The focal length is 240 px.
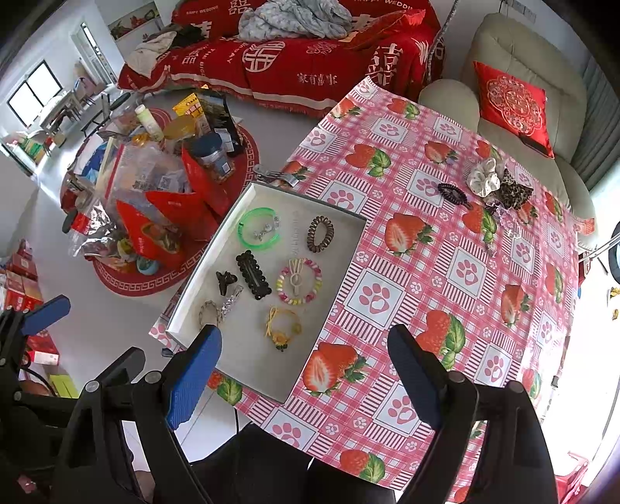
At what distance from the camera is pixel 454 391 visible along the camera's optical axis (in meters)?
0.062

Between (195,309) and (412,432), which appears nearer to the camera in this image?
(412,432)

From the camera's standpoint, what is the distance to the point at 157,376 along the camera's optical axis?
0.232 feet

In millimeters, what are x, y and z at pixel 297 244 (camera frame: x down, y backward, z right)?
(-31, -373, -11)

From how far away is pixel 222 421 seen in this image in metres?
0.765

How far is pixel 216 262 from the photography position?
0.377m

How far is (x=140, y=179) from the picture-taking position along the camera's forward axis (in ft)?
1.886

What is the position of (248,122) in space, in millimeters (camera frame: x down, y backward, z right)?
(-875, -1251, -342)

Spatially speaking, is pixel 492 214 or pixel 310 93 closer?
pixel 492 214

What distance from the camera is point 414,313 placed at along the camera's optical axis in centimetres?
32.6

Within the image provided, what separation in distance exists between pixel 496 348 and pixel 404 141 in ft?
1.498

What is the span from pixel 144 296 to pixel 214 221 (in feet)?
1.053

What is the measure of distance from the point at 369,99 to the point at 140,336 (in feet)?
4.230

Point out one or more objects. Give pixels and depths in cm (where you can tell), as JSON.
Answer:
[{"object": "brown coil tie", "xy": [320, 233]}, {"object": "black clip", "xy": [253, 274], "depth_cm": 35.6}, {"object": "pink strawberry tablecloth", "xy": [426, 279], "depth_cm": 34.1}, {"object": "yellow flower bracelet", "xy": [282, 328]}, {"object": "pastel bead bracelet", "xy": [299, 282]}, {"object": "beige armchair", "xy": [562, 87]}]

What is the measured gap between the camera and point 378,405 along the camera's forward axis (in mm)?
287

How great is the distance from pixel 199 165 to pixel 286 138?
2.548 ft

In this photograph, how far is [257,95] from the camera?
117.7cm

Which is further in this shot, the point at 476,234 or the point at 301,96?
the point at 301,96
